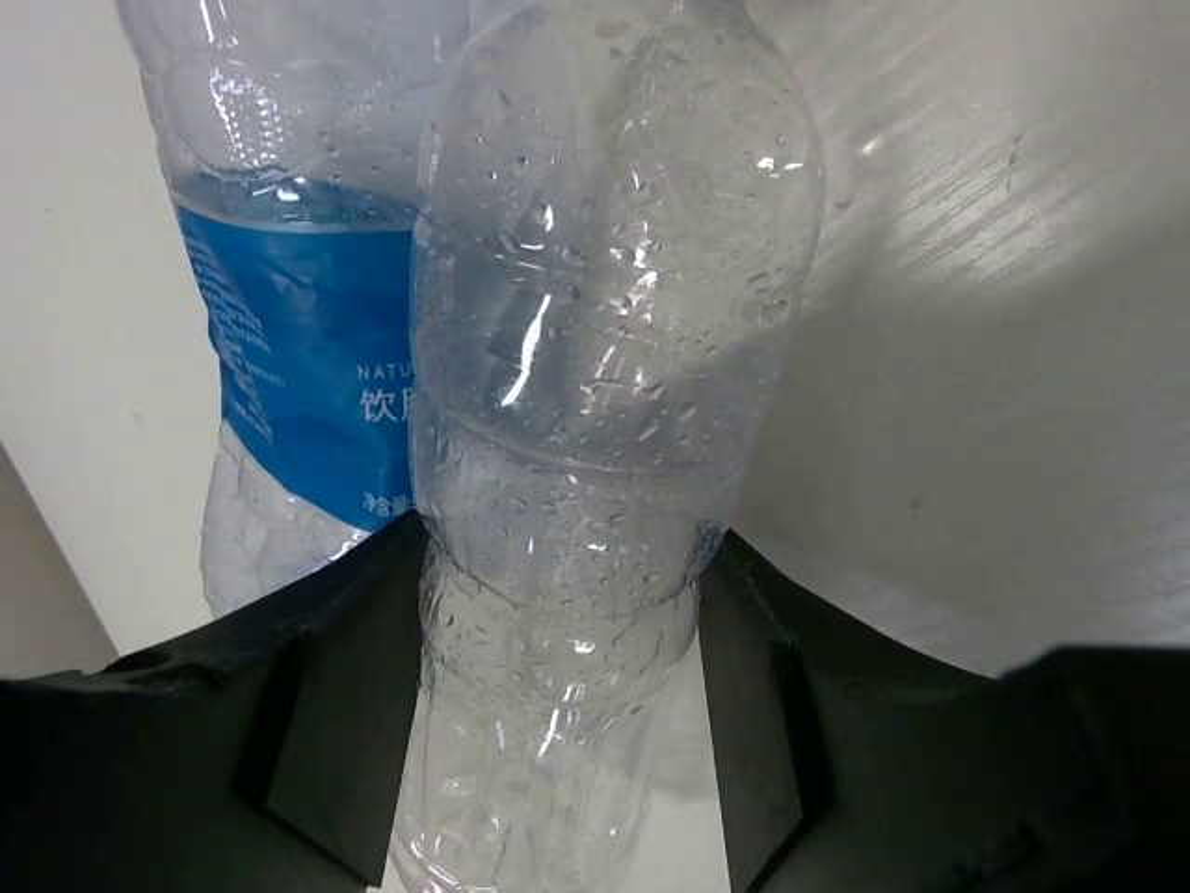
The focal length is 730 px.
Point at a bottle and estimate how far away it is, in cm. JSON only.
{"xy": [618, 231], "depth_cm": 11.6}
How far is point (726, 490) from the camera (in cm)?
14.5
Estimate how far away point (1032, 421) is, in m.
0.119
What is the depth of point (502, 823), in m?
0.168
